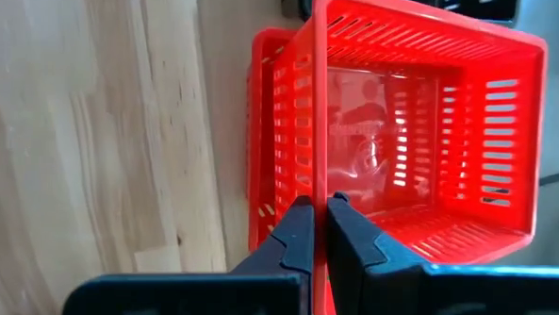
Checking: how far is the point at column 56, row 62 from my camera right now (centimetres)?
27.9 cm
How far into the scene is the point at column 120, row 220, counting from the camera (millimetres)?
332 mm
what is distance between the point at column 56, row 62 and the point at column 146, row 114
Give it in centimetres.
8.6 cm
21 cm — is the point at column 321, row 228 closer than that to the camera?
Yep
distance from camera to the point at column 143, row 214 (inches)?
13.4 in
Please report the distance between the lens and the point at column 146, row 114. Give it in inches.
12.6 in
